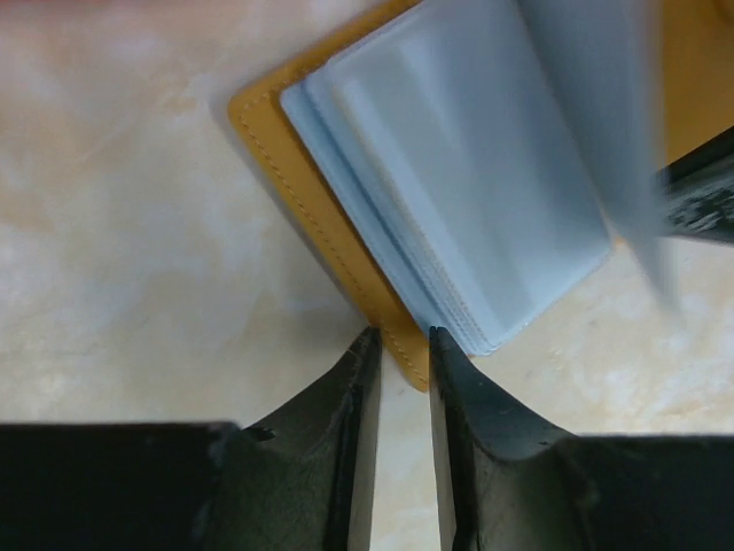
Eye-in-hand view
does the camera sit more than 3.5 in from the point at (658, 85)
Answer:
Yes
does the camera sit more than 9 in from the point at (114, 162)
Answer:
No
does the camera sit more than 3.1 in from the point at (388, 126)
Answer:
Yes
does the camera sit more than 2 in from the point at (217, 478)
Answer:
No
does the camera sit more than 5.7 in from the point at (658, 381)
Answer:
Yes
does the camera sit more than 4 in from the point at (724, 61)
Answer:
Yes
